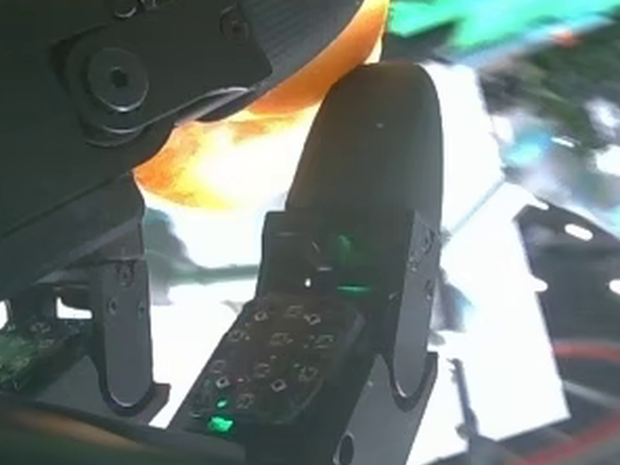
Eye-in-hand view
> From where this photo was taken, how far away is the point at <476, 411>?
0.95 metres
> From where this photo was taken, how far away is the point at <489, 388>?
1.97 metres
> From where this photo was taken, how far away is the point at <537, 248>?
5.53 metres
> From where this photo was taken, how far away is the point at <581, 451>?
3.94 metres
> From where this photo was taken, how far away is the point at <595, 313>?
5.40 metres
